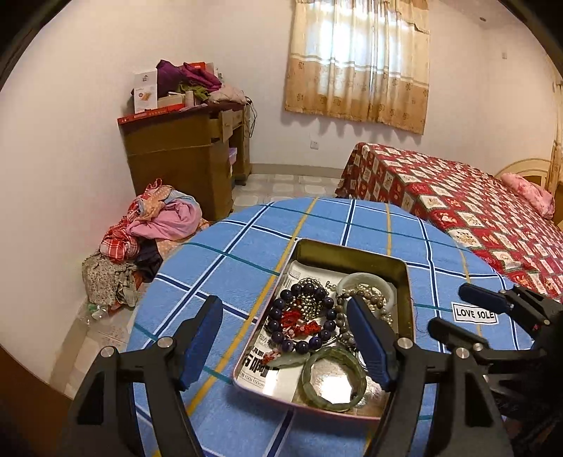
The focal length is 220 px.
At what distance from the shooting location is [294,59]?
1457 millimetres

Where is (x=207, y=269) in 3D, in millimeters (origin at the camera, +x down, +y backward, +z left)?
(36, -275, 102)

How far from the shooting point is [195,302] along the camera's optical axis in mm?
230

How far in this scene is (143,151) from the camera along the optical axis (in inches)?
38.12

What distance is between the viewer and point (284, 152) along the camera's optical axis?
2.131 meters

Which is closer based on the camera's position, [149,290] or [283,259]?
[149,290]

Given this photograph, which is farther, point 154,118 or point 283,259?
point 154,118

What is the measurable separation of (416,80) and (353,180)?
59.67 inches

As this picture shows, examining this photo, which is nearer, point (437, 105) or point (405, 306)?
point (405, 306)

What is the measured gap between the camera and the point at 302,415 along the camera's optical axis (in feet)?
0.472

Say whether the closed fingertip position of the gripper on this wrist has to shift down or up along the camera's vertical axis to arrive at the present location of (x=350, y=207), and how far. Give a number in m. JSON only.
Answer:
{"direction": "up", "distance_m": 0.106}

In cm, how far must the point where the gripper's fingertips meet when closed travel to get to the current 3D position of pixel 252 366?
9.7

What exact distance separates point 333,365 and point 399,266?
150 millimetres

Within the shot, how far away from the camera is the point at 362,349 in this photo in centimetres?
8.8

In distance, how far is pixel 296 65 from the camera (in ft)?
4.921

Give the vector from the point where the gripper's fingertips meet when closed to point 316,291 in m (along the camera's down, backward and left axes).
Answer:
(0.021, -0.110, -0.037)

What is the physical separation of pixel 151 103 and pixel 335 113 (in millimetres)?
1599

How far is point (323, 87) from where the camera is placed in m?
1.624

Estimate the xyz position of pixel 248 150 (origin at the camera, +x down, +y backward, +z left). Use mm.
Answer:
(-919, -2010, 357)

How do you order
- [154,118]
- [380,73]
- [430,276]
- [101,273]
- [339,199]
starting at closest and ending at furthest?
[430,276] → [339,199] → [101,273] → [154,118] → [380,73]

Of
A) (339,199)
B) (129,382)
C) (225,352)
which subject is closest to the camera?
(129,382)

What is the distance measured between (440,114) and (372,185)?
1776mm

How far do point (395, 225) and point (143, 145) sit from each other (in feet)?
4.172

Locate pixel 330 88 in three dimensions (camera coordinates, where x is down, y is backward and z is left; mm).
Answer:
(-1438, -1612, -431)

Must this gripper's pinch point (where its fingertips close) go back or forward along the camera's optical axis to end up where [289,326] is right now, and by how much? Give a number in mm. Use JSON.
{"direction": "forward", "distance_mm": 81}

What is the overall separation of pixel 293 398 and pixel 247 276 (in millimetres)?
160

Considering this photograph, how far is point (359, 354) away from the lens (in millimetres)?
189
